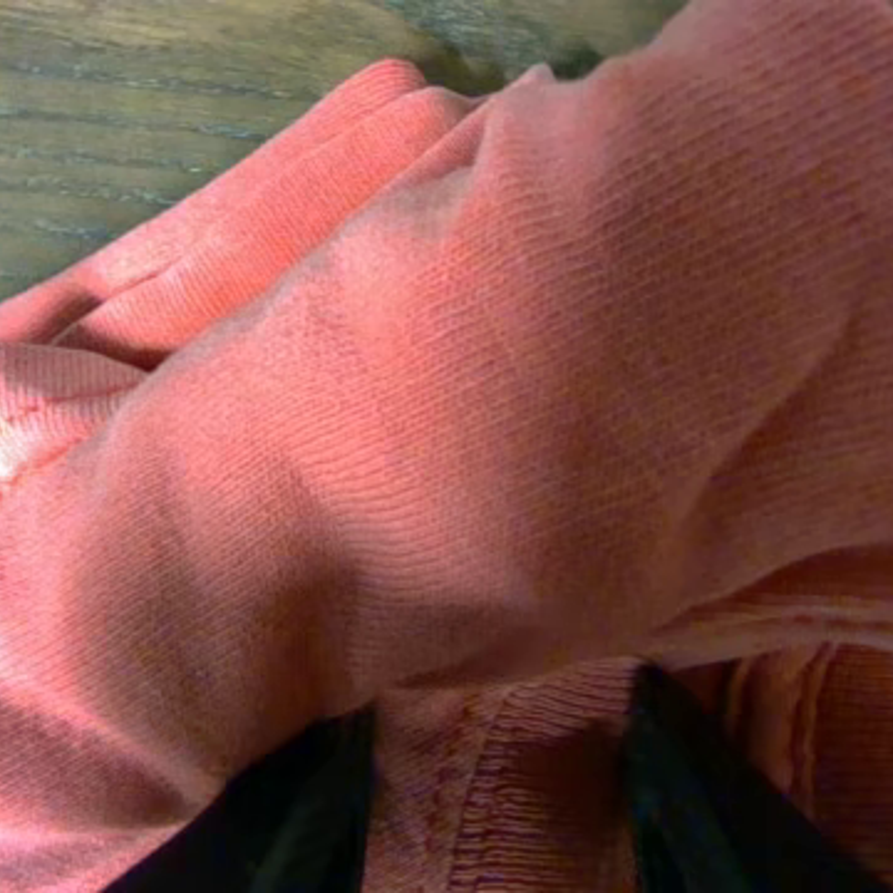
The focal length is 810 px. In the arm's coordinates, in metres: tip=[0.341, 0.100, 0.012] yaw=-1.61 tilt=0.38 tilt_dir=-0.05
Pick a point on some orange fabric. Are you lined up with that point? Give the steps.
Orange fabric: pixel (606, 370)
Where the gripper would land: (494, 738)
Gap right in the image ~ 0.009 m
Gap up in the image ~ 0.042 m
Image right, in the arm's axes = (cos(yaw), sin(yaw)) = (cos(-1.61), sin(-1.61)) = (-0.039, -0.999)
Image up, in the arm's axes = (-sin(yaw), cos(yaw)) = (0.999, -0.039)
Move = gap right * image right + gap up * image up = 0.009 * (-0.039, -0.999) + 0.042 * (0.999, -0.039) = (0.042, -0.011) m
Goal = tip + move = (0.341, 0.100) + (0.042, -0.011) = (0.383, 0.089) m
Length of the move = sqrt(0.042**2 + (-0.011)**2) = 0.043 m
Lined up (within 0.02 m)? 0.043 >= 0.02, so no
